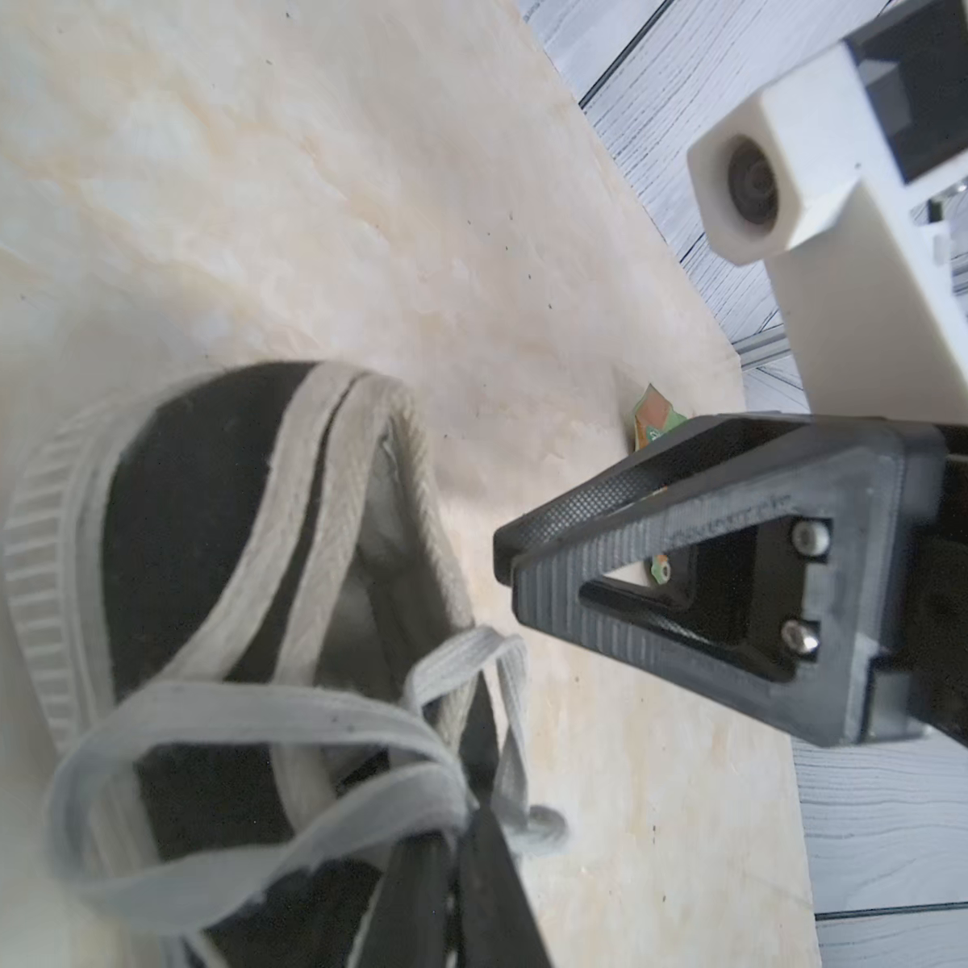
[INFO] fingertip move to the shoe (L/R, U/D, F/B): left 1.0 inches, up 1.4 inches and back 0.0 inches
